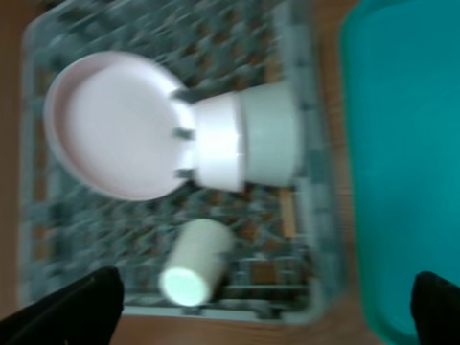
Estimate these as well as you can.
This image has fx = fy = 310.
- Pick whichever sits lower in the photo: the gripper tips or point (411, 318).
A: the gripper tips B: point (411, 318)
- B
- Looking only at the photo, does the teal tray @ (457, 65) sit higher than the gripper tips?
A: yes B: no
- A
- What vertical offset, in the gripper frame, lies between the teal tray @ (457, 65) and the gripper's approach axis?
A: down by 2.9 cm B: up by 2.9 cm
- B
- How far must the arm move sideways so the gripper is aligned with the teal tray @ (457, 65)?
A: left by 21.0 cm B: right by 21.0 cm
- B
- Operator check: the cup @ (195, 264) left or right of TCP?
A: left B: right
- A
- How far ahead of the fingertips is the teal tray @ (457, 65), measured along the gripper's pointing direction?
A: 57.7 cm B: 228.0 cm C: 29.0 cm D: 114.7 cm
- C
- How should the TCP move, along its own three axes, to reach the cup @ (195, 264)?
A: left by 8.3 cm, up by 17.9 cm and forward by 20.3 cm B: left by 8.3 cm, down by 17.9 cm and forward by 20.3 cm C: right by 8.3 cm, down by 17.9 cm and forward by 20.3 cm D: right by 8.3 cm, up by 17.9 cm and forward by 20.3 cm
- B
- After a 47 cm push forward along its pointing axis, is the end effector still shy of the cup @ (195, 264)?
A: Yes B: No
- B
